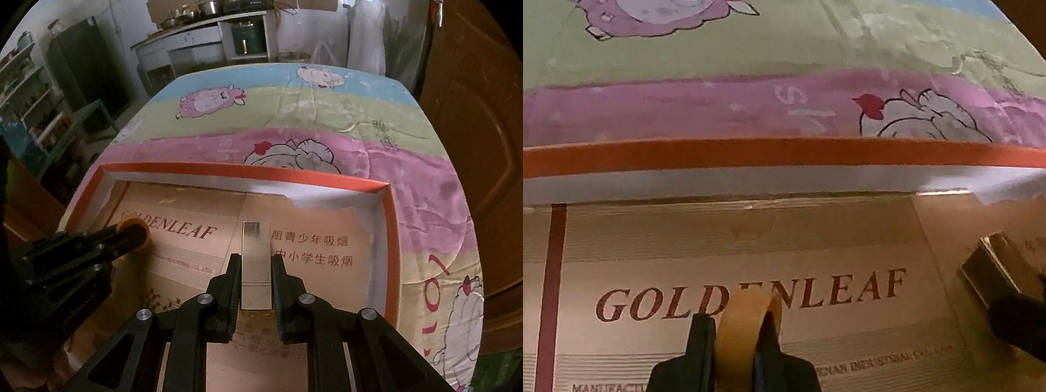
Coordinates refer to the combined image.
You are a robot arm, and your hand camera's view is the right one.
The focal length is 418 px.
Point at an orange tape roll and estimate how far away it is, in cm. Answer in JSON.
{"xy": [744, 332], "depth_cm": 10.6}
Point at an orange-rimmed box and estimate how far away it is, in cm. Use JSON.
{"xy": [774, 153], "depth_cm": 14.7}
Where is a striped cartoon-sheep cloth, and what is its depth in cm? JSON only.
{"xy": [740, 30], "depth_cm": 24.0}
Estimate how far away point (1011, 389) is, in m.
0.125
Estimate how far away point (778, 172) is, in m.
0.154
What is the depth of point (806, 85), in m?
0.213
